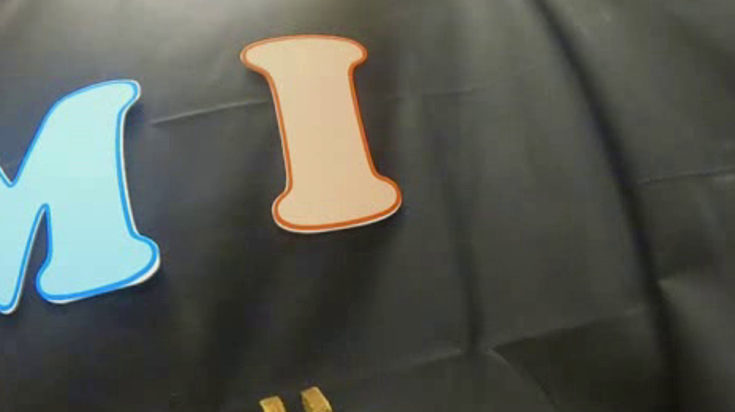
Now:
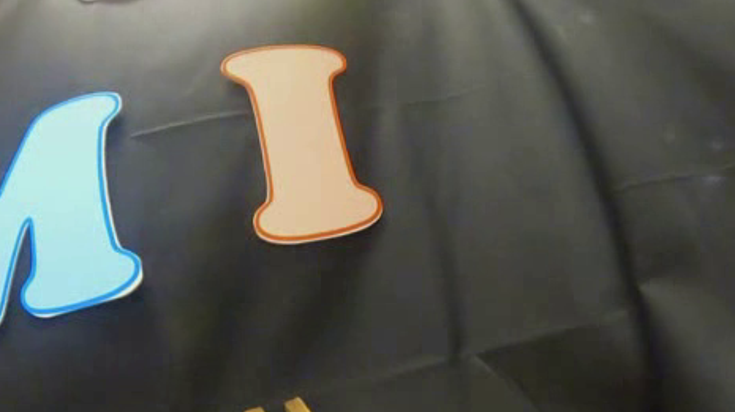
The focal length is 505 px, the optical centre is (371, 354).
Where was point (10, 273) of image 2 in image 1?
[25, 260]
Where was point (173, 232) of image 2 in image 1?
[190, 220]
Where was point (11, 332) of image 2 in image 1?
[25, 318]
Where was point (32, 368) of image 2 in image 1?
[46, 354]
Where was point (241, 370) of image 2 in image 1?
[257, 358]
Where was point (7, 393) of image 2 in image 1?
[20, 380]
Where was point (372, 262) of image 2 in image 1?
[390, 253]
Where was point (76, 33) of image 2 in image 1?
[94, 22]
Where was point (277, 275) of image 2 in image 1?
[295, 264]
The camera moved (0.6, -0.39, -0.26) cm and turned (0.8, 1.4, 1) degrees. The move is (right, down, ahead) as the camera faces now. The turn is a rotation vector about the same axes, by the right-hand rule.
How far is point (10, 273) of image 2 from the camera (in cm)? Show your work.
Match in image 1: (25, 260)
Lens distortion: too large to triangulate
Depth by eye: about 46.1 cm
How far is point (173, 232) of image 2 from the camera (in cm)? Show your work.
Match in image 1: (190, 220)
Lens distortion: too large to triangulate
Depth by eye: about 52.4 cm
